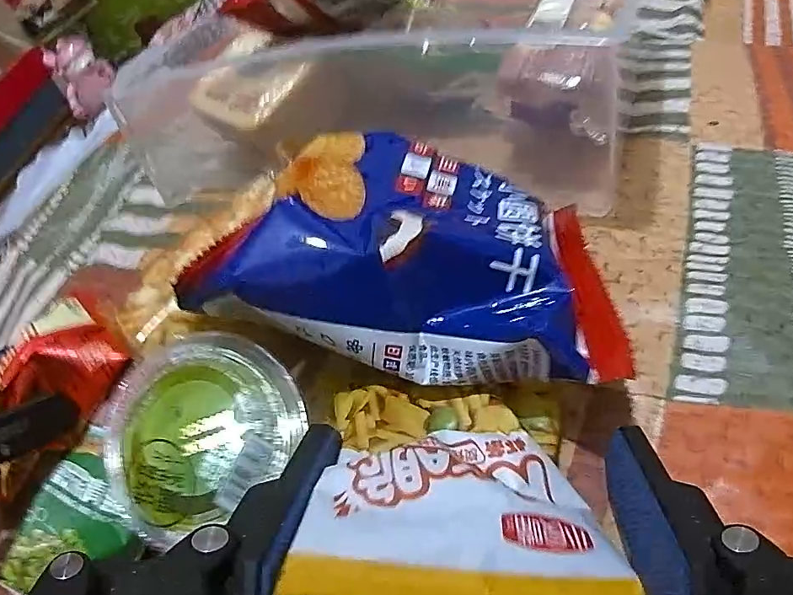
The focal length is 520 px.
What's the end-to-end length of the blue chip bag (cm)?
8.8
Give me the depth of the blue chip bag. Use cm.
11.4
